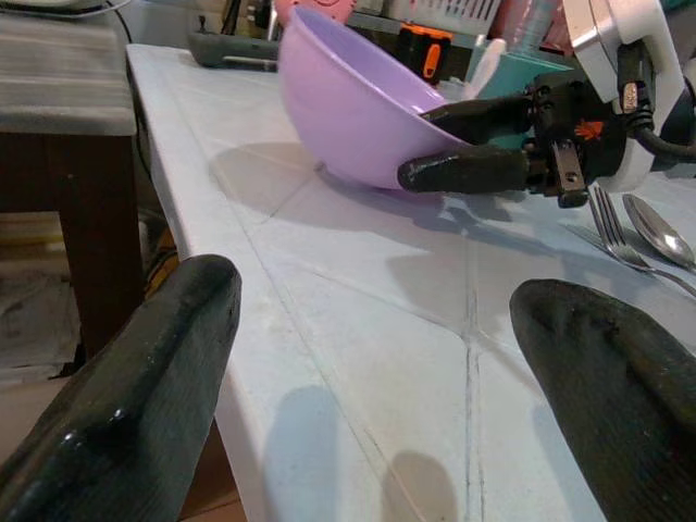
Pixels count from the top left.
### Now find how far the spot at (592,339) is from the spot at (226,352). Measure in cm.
Around 7.1 cm

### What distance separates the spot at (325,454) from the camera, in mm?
Around 127 mm

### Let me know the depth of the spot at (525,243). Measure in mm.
Around 270 mm

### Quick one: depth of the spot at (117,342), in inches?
Around 2.6 in

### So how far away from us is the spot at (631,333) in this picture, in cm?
Around 7.1 cm

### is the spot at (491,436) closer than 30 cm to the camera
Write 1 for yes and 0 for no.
1

